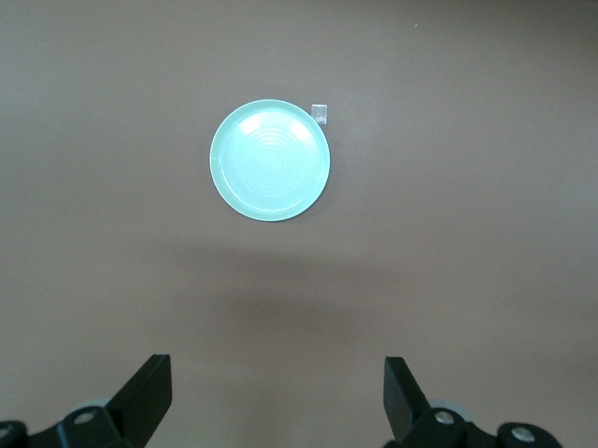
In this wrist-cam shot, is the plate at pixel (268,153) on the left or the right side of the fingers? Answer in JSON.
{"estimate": "left"}
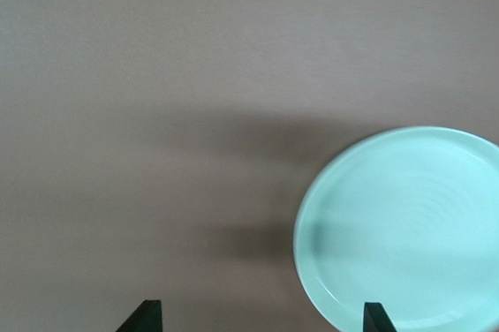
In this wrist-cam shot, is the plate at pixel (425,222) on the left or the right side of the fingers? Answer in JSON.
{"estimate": "right"}
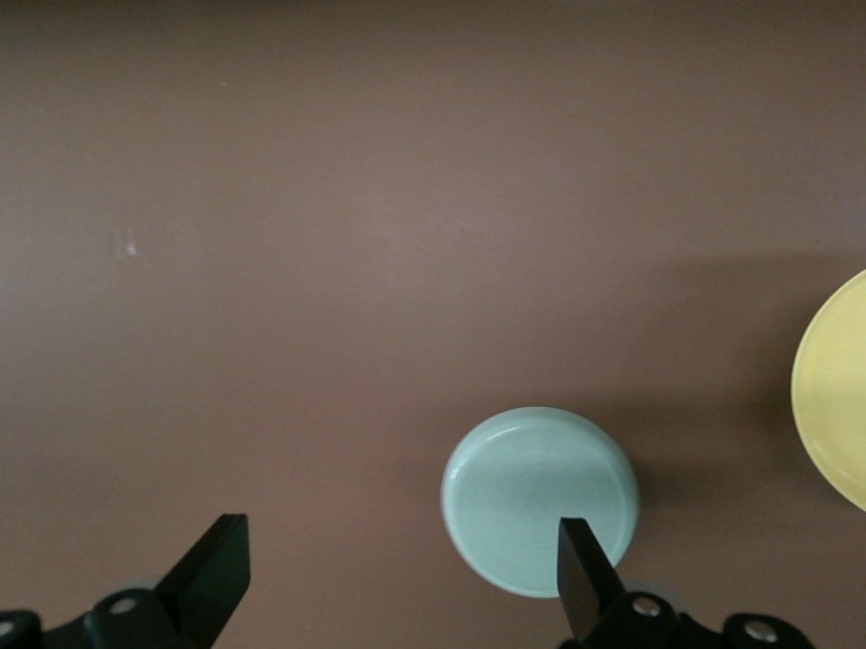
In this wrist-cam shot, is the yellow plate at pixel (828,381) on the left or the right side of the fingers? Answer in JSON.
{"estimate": "right"}
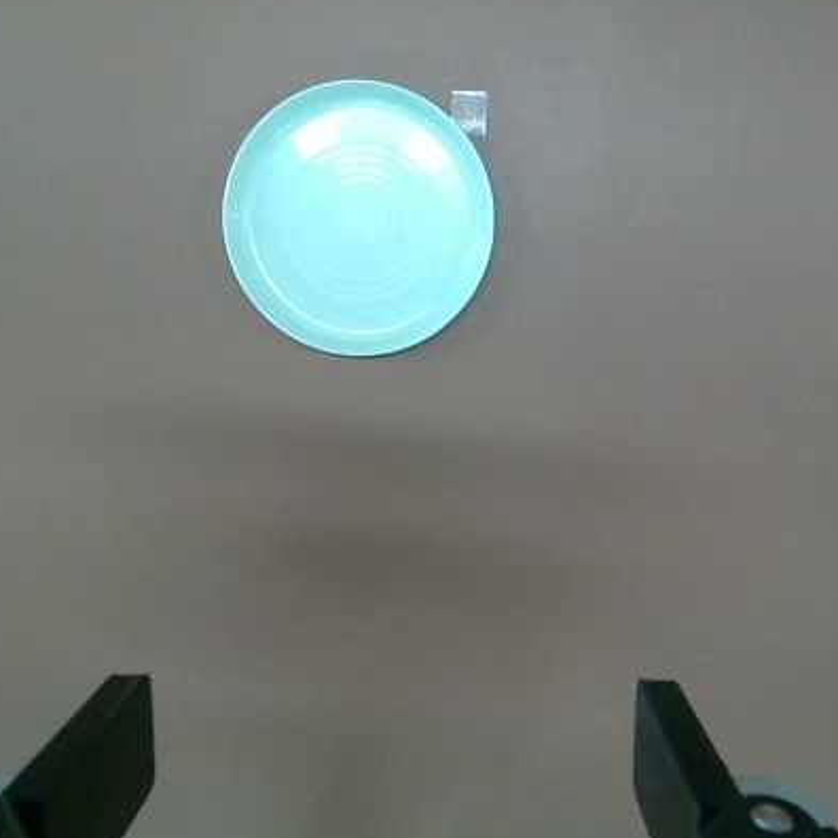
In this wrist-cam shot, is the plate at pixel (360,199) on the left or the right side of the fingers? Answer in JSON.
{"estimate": "left"}
